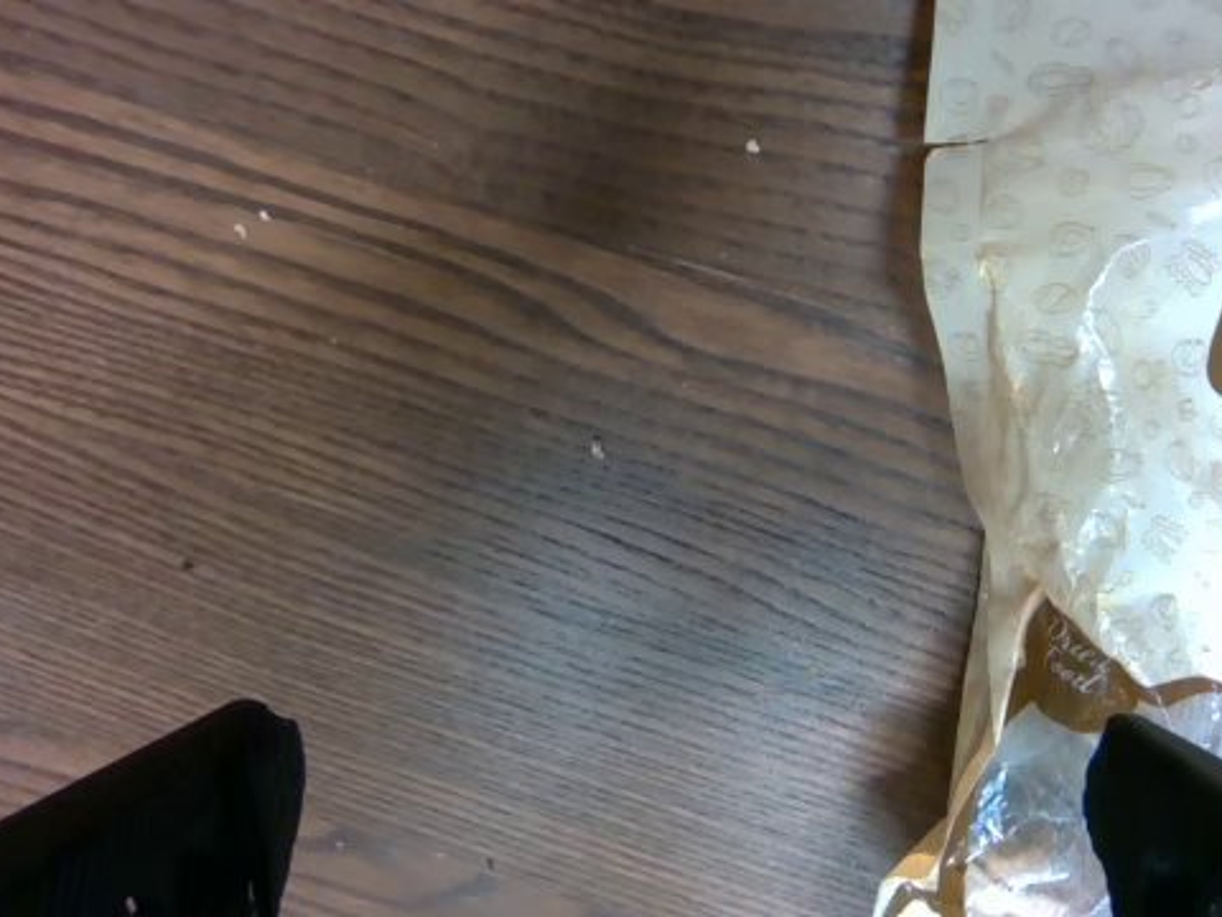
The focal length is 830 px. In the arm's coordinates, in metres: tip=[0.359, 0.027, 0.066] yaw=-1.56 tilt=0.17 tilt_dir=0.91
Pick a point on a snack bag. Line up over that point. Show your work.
Snack bag: at (1210, 233)
Going straight down, the gripper lands at: (731, 505)
Offset right in the image: about 0.066 m
Offset up in the image: about 0.056 m
Image right, in the arm's axes = (cos(yaw), sin(yaw)) = (cos(-1.56), sin(-1.56)) = (0.011, -1.000)
Image up, in the arm's axes = (-sin(yaw), cos(yaw)) = (1.000, 0.011)
Move = offset right * image right + offset up * image up = 0.066 * (0.011, -1.000) + 0.056 * (1.000, 0.011) = (0.057, -0.065) m
Goal = tip + move = (0.359, 0.027) + (0.057, -0.065) = (0.416, -0.038) m
Distance to move = sqrt(0.057^2 + (-0.065)^2) = 0.086 m
Lined up before the move (within 0.02 m)? 0.086 >= 0.02, so no
